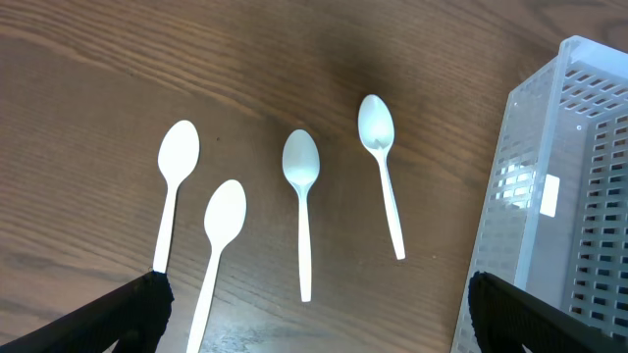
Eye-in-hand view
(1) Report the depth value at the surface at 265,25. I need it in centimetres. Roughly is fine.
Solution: I'd estimate 35 cm.
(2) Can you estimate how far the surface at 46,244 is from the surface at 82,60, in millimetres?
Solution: I'd say 184 mm.
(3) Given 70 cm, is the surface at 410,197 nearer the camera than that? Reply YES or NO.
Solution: YES.
